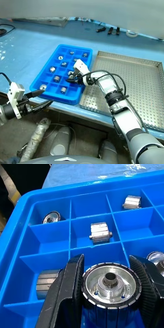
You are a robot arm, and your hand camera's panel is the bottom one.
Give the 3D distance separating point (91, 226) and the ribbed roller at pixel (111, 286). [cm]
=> About 9.8 cm apart.
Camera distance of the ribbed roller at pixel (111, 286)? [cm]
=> Depth: 7.4 cm.
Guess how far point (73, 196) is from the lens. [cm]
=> Around 18.3 cm.
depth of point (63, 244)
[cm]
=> I'd say 18.0 cm.
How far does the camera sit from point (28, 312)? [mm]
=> Looks like 113 mm.
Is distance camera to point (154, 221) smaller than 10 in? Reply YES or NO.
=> YES
